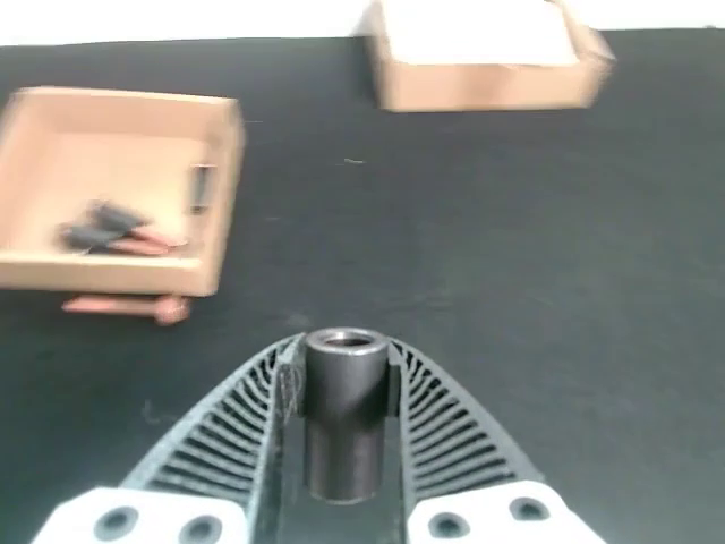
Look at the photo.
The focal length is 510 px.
How distant is the bolt seen at (125, 306) from the black sleeve seen at (343, 415)?
A. 528mm B. 273mm
B
The black sleeve seen at (343, 415) — how long is it?
A. 42mm B. 12mm C. 80mm D. 22mm
A
Looking at the black sleeve seen at (343, 415), how wide is it?
A. 5mm B. 21mm C. 10mm D. 43mm
B
what is distance of the bolt seen at (125, 306) to the camera
A. 342mm B. 554mm C. 900mm D. 1461mm
A
Find the distance between the black sleeve seen at (343, 415) and the camera.
A. 178mm B. 121mm C. 263mm D. 388mm
B
